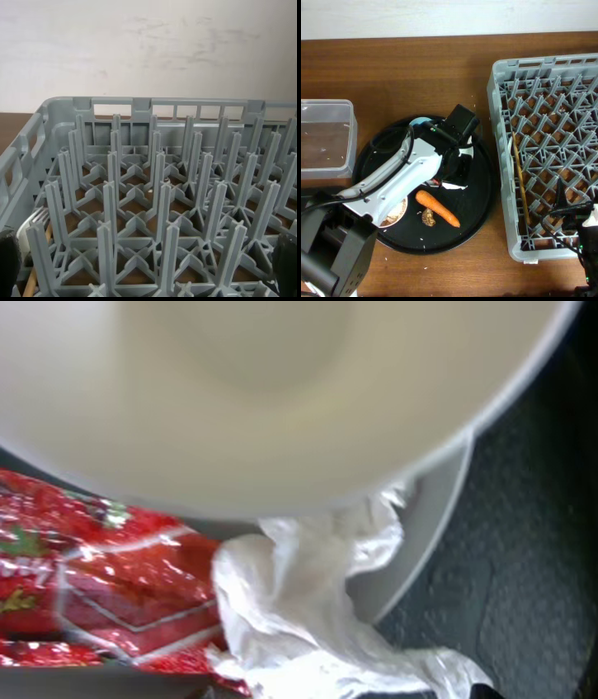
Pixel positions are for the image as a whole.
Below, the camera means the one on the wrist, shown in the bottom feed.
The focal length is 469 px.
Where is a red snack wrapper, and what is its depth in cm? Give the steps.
Location: (16, 590)
Opposite edges: (51, 665), (54, 485)
Apparent span = √((54 - 51)² + (665 - 485)²) = 180 px
Physical span ≈ 4.9 cm
Depth = focal length × physical span / apparent span = 469 × 4.9 / 180 = 12.8 cm
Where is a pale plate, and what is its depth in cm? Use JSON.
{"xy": [424, 524], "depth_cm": 13.8}
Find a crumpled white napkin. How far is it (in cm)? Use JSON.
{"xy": [318, 632], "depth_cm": 11.4}
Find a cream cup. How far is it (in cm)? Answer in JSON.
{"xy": [318, 373], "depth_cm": 12.7}
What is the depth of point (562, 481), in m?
0.15
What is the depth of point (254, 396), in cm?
12.7
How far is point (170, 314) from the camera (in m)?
0.12
